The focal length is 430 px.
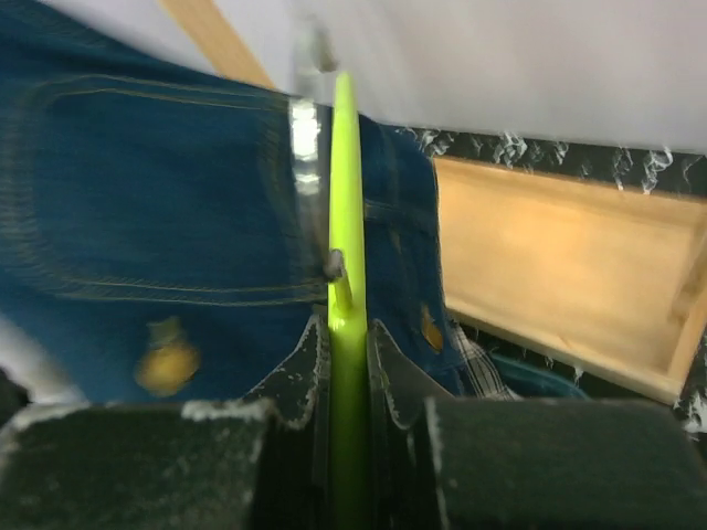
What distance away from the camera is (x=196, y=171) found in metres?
0.221

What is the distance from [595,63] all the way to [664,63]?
0.074m

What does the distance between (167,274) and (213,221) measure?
36 mm

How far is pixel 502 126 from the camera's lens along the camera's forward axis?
2.417 ft

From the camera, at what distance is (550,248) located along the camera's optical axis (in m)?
0.622

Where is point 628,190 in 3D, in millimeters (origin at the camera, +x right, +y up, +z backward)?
(390, 114, -618)

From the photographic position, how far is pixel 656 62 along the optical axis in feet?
1.674

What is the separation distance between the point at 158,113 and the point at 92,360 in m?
0.130

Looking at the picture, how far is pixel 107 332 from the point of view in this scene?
0.175 m

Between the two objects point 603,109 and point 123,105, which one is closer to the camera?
point 123,105

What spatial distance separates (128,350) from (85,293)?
0.098 ft

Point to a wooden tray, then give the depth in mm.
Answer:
[552,254], 617 mm

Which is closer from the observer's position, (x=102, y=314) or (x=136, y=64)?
(x=102, y=314)

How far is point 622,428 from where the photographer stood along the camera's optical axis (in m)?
0.033

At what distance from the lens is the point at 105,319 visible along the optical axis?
0.176 m

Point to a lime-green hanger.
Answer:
(343,166)

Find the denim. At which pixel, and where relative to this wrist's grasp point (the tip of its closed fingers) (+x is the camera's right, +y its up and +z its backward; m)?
[144,199], offset (-0.100, 0.053, -0.056)

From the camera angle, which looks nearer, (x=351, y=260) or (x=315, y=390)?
(x=315, y=390)

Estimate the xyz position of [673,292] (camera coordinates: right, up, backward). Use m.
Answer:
(0.392, -0.028, -0.531)

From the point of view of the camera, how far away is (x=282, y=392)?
0.271 feet
